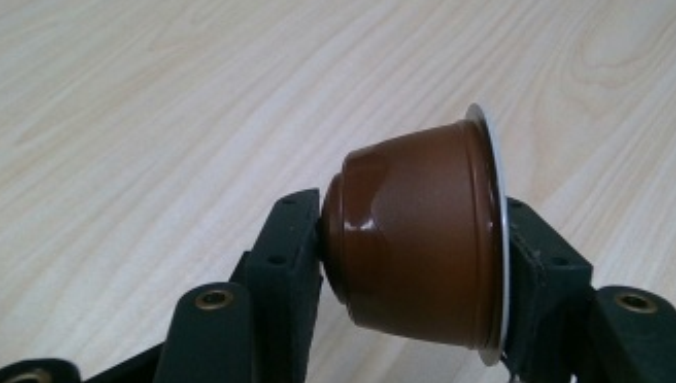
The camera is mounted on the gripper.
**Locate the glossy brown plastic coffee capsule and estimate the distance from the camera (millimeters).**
(417, 235), 83 mm

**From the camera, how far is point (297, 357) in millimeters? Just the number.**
78

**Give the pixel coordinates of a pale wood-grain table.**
(130, 83)

